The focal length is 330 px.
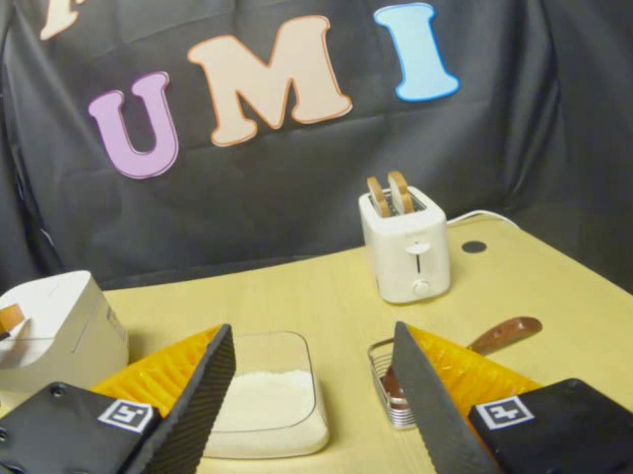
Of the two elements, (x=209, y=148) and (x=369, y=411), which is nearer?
(x=369, y=411)

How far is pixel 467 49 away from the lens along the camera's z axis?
26.35 inches

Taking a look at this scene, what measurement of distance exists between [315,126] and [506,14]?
0.706 meters

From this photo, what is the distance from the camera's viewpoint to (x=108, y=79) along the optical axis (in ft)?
2.162

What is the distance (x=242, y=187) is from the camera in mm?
815

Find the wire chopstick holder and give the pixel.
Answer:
[386, 380]

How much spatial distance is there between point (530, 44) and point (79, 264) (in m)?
1.629

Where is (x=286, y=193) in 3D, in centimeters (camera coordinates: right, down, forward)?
(-7.9, -12.7, 82.8)

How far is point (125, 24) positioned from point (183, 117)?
383 mm

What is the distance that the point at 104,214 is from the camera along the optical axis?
0.815 metres

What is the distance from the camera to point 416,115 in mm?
747

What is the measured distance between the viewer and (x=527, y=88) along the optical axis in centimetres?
69.6

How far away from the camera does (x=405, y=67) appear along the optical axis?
2.294 ft

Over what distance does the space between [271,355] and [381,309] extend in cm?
22.3

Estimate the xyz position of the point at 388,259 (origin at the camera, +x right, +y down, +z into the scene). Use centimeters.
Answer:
(11.5, 4.2, 51.0)

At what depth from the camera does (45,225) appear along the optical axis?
2.633ft

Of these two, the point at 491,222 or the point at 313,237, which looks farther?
the point at 313,237
